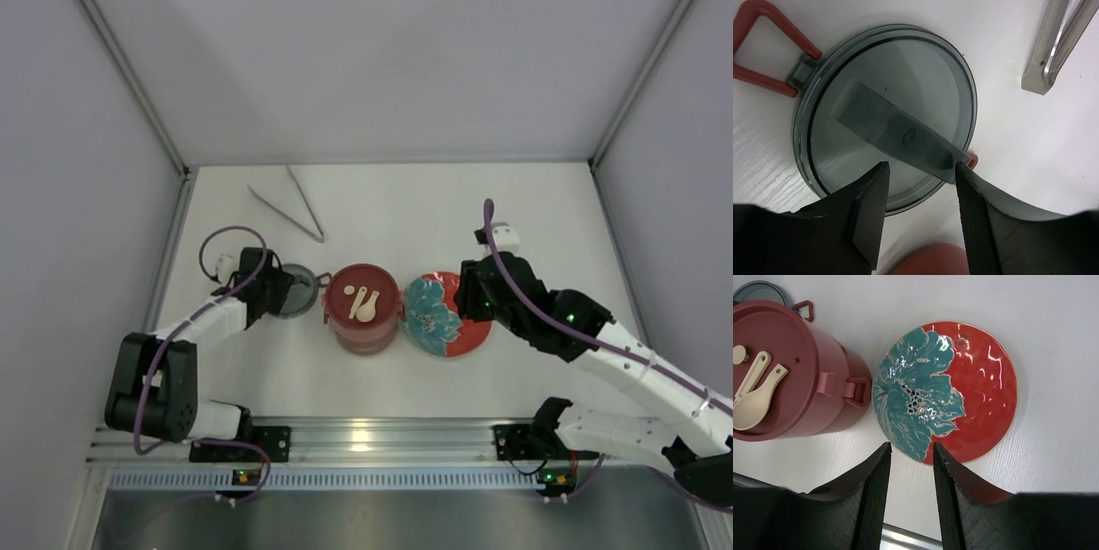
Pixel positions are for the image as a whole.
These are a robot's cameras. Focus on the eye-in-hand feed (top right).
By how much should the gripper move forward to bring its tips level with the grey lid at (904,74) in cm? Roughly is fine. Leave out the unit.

5

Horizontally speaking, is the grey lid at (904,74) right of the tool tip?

no

